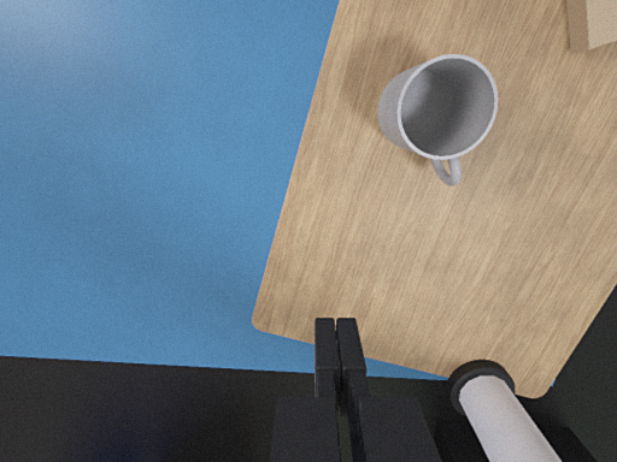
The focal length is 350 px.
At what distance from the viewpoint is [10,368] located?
138.2 cm

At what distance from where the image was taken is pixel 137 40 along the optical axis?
0.364m

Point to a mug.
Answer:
(440, 111)

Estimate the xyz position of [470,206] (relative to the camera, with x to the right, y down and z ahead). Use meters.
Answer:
(0.196, -0.030, 0.420)

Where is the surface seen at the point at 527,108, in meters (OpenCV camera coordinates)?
(0.242, -0.135, 0.384)

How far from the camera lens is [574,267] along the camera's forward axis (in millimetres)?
445

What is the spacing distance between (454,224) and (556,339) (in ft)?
0.767

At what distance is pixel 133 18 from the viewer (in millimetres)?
358

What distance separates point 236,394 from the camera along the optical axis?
1.417 metres

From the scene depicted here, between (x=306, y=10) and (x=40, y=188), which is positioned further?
(x=40, y=188)

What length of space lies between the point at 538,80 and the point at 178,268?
47.2 centimetres

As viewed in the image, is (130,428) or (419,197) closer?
(419,197)

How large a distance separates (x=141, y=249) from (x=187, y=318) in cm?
11.1

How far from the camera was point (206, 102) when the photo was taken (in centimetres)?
38.4

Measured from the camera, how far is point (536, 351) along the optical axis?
0.487 m

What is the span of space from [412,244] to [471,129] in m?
0.159

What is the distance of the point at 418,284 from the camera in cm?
45.4

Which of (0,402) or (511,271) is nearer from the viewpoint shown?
(511,271)
